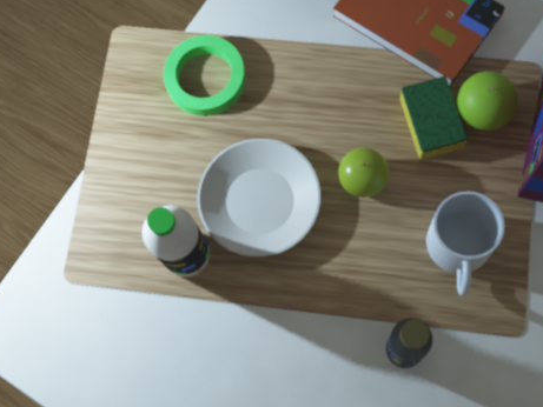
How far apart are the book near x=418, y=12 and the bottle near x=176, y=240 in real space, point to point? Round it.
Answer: roughly 18 inches
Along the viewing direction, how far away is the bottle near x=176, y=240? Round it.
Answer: roughly 37 inches
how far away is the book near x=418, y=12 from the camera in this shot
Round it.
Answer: roughly 44 inches
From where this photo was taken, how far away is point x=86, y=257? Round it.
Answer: roughly 43 inches
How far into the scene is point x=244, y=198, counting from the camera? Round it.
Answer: roughly 43 inches
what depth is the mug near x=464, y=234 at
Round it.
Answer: roughly 41 inches
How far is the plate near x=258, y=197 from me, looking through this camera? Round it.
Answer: roughly 43 inches
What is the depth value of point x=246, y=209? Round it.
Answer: roughly 42 inches
